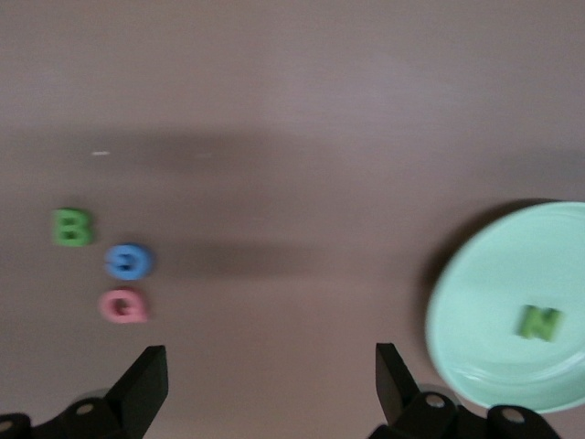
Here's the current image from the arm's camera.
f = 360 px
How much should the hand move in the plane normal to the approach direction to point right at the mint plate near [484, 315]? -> Right 7.2 inches, then down 1.6 inches.
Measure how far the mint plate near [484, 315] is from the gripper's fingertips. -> 9.3 inches.
